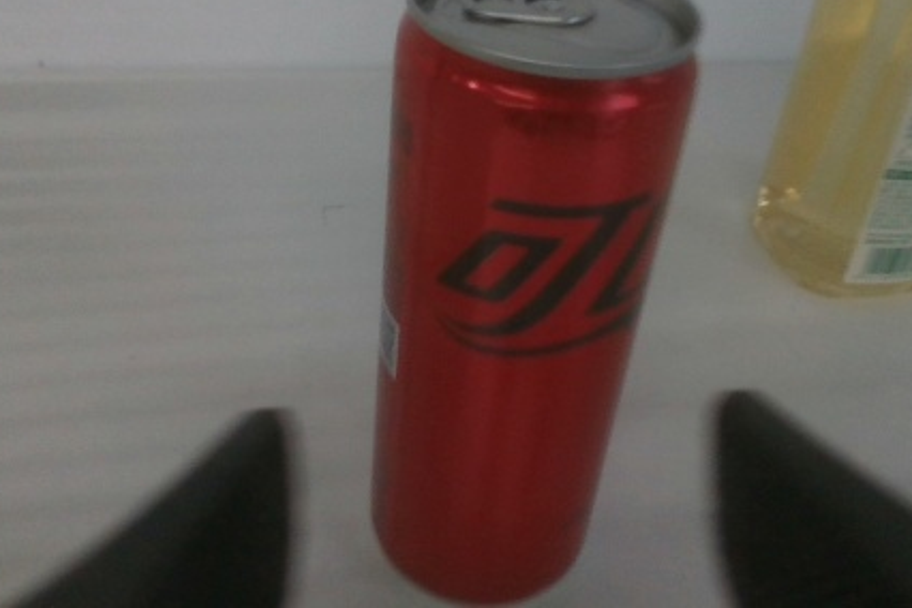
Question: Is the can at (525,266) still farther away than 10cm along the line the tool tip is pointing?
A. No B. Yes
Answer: A. No

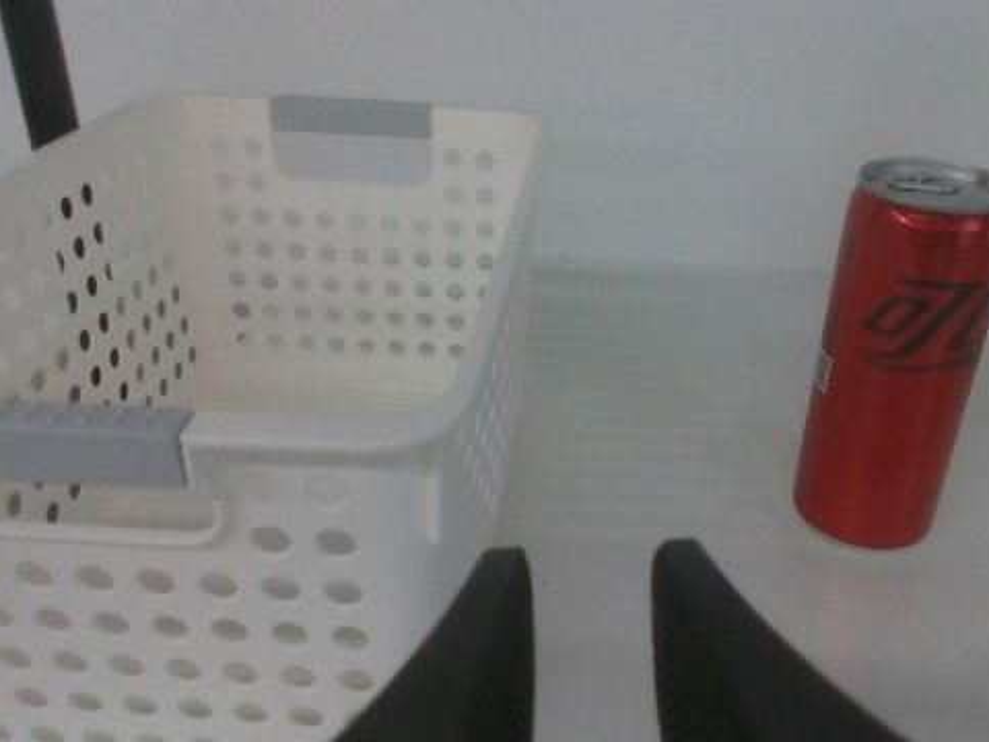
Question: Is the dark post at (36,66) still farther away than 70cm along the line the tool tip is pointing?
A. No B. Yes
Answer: A. No

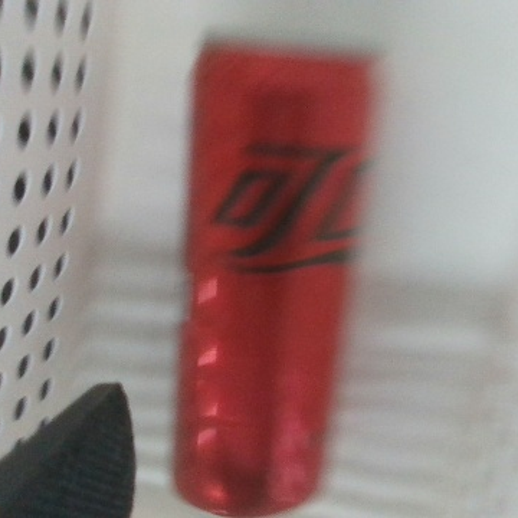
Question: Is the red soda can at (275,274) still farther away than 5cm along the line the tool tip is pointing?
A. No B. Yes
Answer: B. Yes

